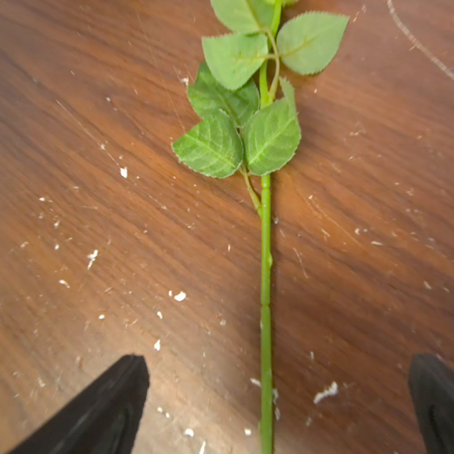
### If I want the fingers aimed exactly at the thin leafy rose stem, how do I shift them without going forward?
right by 0.3 cm / up by 6.9 cm

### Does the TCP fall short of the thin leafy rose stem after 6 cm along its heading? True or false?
true

